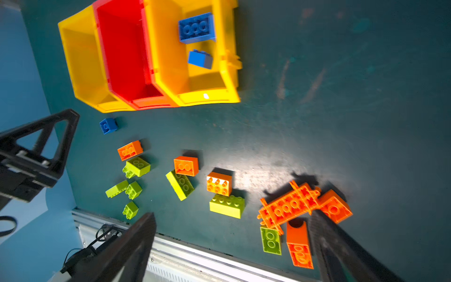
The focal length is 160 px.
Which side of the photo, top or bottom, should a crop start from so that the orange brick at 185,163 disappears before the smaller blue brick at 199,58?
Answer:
bottom
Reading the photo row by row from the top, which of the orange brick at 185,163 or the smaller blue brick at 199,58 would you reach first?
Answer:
the smaller blue brick
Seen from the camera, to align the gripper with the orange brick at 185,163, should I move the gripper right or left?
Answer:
left
